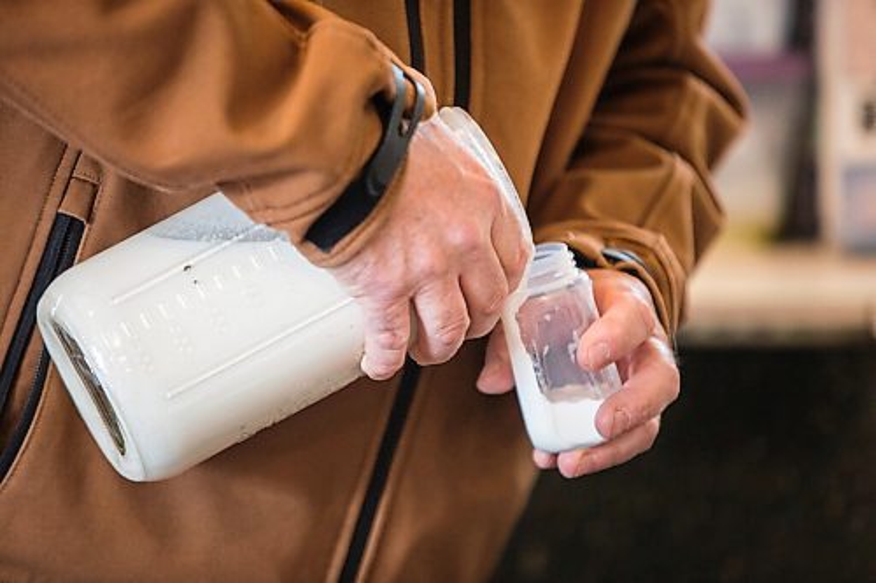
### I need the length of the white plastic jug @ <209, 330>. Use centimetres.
roughly 22.1 centimeters

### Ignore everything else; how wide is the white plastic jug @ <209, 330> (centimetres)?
roughly 10.4 centimeters

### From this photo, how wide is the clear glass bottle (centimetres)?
roughly 5.0 centimeters

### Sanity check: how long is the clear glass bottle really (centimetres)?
roughly 10.2 centimeters

